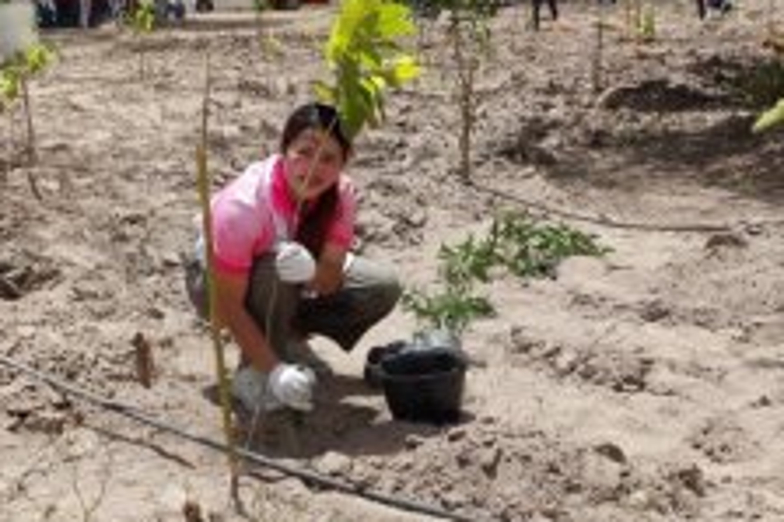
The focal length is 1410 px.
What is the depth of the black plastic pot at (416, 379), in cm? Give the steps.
Edge pixels: (365, 378), (466, 378)
Physical size ≈ 29.9 cm
Size in pixels = 466 - 365 = 101 px
Depth = focal length · physical size / size in pixels = 1410 · 29.9 / 101 = 417.4 cm
